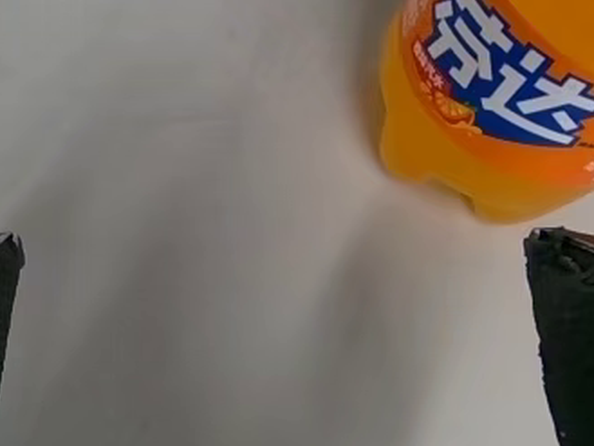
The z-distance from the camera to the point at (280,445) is 14.7 centimeters.
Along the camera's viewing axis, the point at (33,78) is 16.2 centimeters out.
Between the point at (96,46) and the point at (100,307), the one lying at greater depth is the point at (96,46).
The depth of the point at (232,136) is 17.1 centimeters.
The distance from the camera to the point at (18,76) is 16.1 centimeters.
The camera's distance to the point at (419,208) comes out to 17.5 centimeters.
